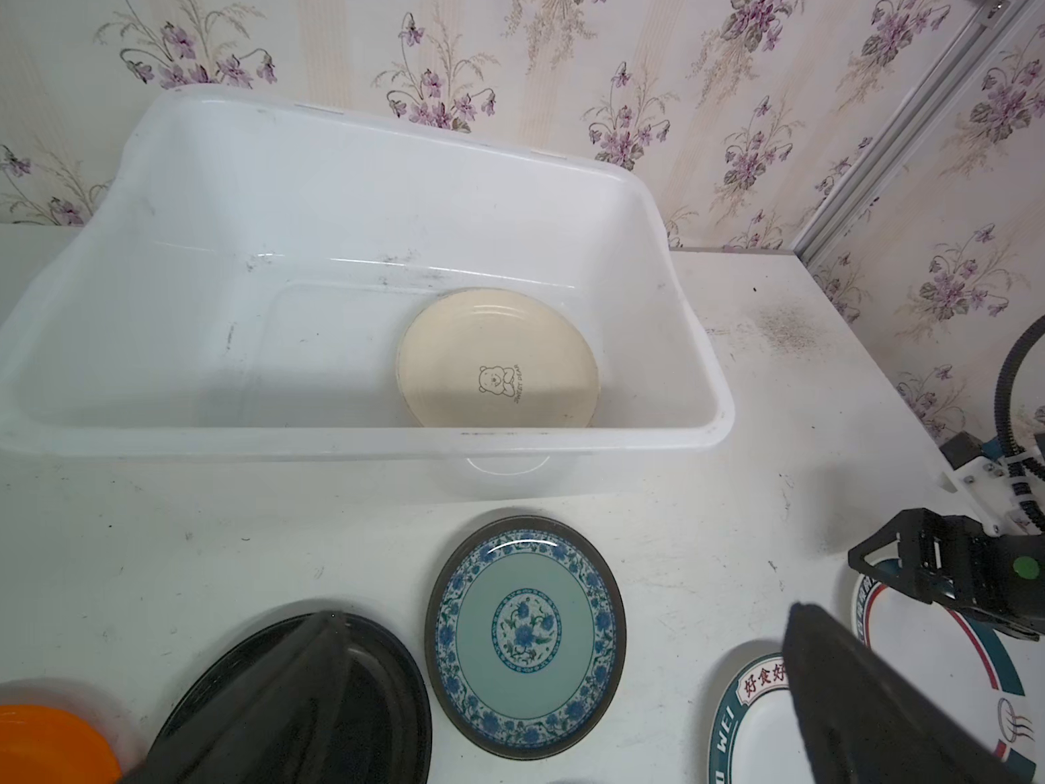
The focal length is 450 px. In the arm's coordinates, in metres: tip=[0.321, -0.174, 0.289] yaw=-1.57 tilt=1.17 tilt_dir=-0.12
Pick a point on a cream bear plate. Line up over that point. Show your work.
Cream bear plate: pixel (495, 365)
Where the gripper would land: (460, 723)
Gap right in the picture ≈ -0.007 m, after correcting for the viewing angle (in raw pixels, the point is right of the landing spot)
Gap up in the picture ≈ 0.270 m
Picture right, in the arm's axes = (cos(yaw), sin(yaw)) = (cos(-1.57), sin(-1.57)) = (0.001, -1.000)
Picture up, in the arm's axes = (-sin(yaw), cos(yaw)) = (1.000, 0.001)
Move = gap right × picture right + gap up × picture up = -0.007 × (0.001, -1.000) + 0.270 × (1.000, 0.001) = (0.270, 0.007) m
Target = tip + move = (0.321, -0.174) + (0.270, 0.007) = (0.591, -0.167) m
Distance to move = √(0.270² + 0.007²) = 0.270 m
Lined up already (within 0.02 m)? 0.270 ≥ 0.02, so no
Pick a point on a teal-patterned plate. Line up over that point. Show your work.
Teal-patterned plate: pixel (527, 631)
Where the gripper would land: (460, 723)
Gap right in the picture ≈ 0.043 m
Gap up in the picture ≈ 0.054 m
Picture right, in the arm's axes = (cos(yaw), sin(yaw)) = (cos(-1.57), sin(-1.57)) = (0.001, -1.000)
Picture up, in the arm's axes = (-sin(yaw), cos(yaw)) = (1.000, 0.001)
Move = gap right × picture right + gap up × picture up = 0.043 × (0.001, -1.000) + 0.054 × (1.000, 0.001) = (0.054, -0.043) m
Target = tip + move = (0.321, -0.174) + (0.054, -0.043) = (0.375, -0.217) m
Distance to move = √(0.054² + (-0.043)²) = 0.069 m
Lined up already (within 0.02 m)? 0.069 ≥ 0.02, so no
